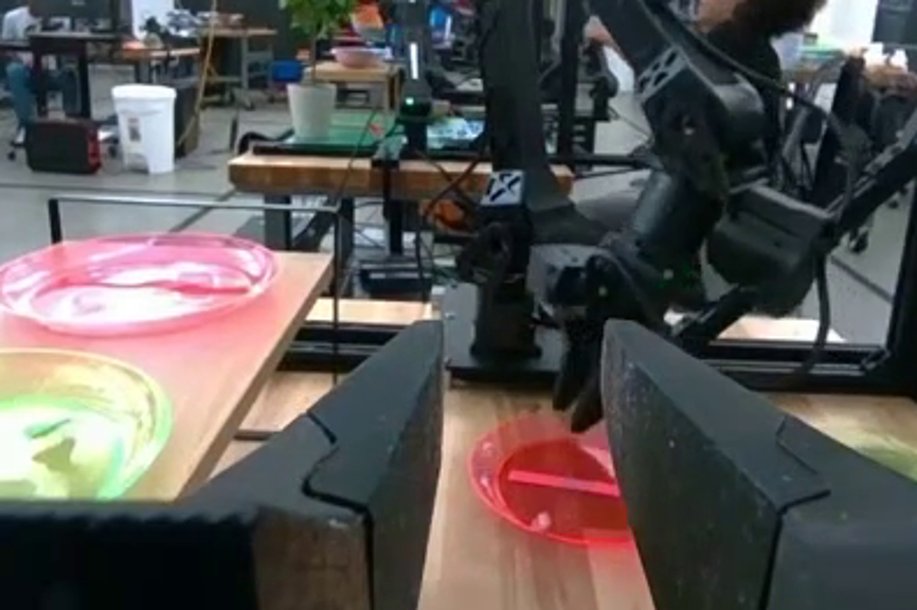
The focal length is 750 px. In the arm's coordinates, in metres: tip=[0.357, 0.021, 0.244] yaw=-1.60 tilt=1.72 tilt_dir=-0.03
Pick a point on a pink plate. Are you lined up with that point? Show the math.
Pink plate: at (112, 286)
Spot straight below the gripper: below the image
Offset right in the image ~ -0.216 m
Offset up in the image ~ 0.322 m
Image right, in the arm's axes = (cos(yaw), sin(yaw)) = (cos(-1.60), sin(-1.60)) = (-0.029, -1.000)
Image up, in the arm's axes = (-sin(yaw), cos(yaw)) = (1.000, -0.029)
Move = offset right * image right + offset up * image up = -0.216 * (-0.029, -1.000) + 0.322 * (1.000, -0.029) = (0.328, 0.207) m
New position = tip + move = (0.357, 0.021) + (0.328, 0.207) = (0.685, 0.228) m
Length of the move = sqrt(0.328**2 + 0.207**2) = 0.388 m
Lined up (within 0.02 m)? 0.388 >= 0.02, so no
